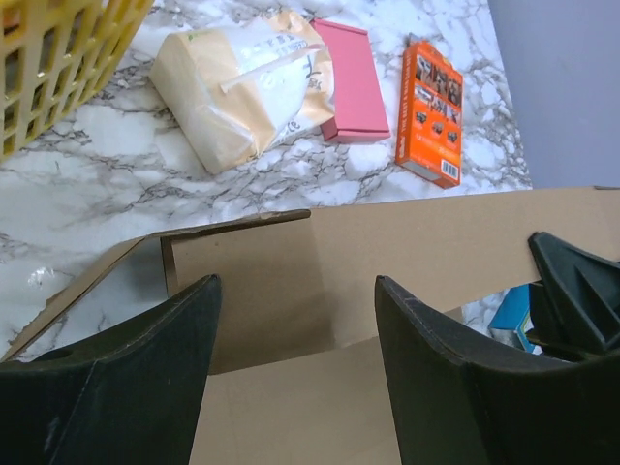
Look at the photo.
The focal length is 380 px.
Q: Pixel (246, 48) or pixel (156, 344), farther from camera? Reply in plain English.
A: Pixel (246, 48) is further.
Q: Does pixel (197, 85) lie farther from the camera than pixel (340, 117)?
A: no
Q: I want the depth gap: how far behind pixel (212, 296) is pixel (301, 218)? Reply in plain English.
A: Depth difference is 1.3 inches.
Q: Estimate the distance that separates pixel (203, 197) and pixel (301, 218). Reply in plain English.
A: It comes to 7.3 inches.
Q: Camera-to-pixel (203, 197) range? Reply in plain English.
A: Looks like 13.0 inches.
